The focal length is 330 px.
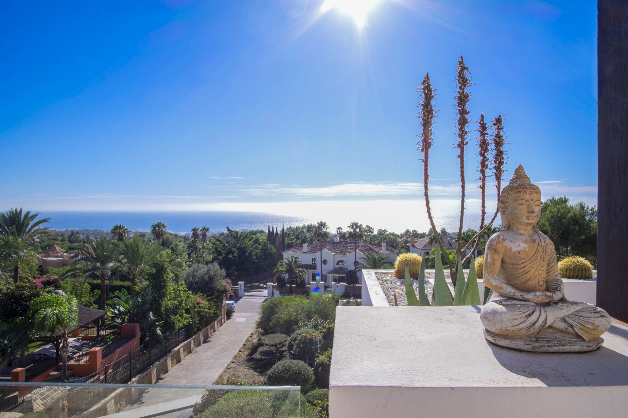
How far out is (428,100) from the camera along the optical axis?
5770 mm

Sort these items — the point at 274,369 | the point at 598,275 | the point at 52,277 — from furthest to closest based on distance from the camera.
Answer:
the point at 52,277 → the point at 274,369 → the point at 598,275

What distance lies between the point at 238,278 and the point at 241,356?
2353cm

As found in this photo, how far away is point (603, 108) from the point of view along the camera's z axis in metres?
4.57

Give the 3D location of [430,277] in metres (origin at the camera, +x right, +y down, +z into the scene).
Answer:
(3.69, 2.18, 10.52)

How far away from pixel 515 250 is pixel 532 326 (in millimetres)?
697

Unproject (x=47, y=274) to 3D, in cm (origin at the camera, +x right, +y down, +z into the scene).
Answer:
(-2197, 538, 2730)

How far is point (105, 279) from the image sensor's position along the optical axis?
68.7 ft

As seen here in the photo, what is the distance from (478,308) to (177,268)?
21294mm

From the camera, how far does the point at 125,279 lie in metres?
28.8

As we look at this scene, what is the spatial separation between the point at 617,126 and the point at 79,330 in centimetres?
1981

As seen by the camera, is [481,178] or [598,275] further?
[481,178]

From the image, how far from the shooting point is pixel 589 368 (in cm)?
236

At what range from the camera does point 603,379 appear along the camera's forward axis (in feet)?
7.11

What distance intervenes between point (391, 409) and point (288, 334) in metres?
15.9

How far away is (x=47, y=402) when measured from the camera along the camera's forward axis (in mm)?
2771

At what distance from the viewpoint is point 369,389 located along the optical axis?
82.9 inches

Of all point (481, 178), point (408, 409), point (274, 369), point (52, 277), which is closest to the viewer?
point (408, 409)

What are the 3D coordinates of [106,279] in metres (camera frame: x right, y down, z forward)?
(-13.29, 4.49, 21.20)

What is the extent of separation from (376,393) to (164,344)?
50.4ft

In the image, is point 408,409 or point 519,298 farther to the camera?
point 519,298

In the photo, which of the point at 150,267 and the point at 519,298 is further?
the point at 150,267

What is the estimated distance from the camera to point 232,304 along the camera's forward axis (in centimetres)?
2544
